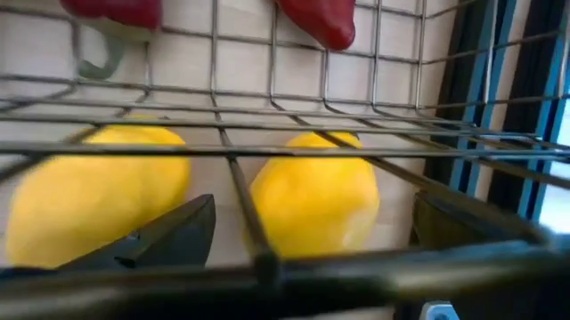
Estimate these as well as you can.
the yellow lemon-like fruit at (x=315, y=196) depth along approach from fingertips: 0.6 centimetres
